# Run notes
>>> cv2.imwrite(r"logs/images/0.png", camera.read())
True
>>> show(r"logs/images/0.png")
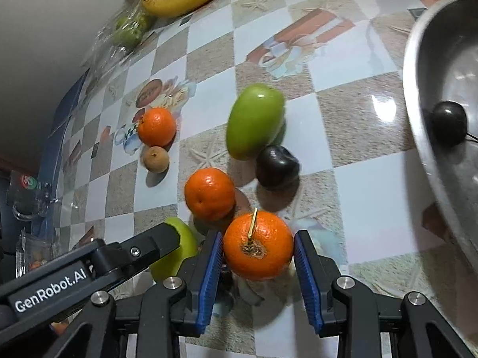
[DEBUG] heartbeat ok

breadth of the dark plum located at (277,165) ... 28 mm
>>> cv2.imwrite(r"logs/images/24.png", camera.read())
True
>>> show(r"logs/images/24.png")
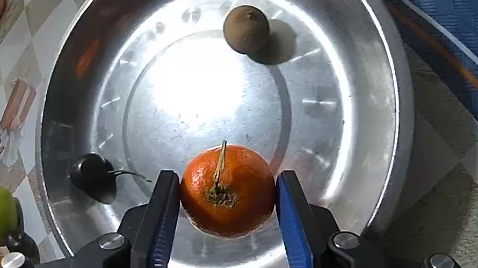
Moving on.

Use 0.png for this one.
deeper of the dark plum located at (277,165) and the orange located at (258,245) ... the dark plum
